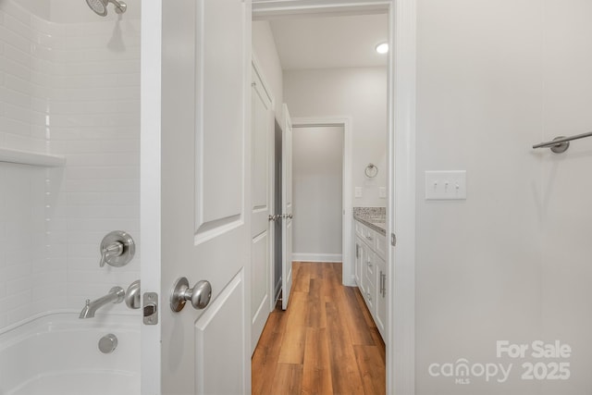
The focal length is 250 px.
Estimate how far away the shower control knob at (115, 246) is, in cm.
107.2
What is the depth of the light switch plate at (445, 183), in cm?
108.3
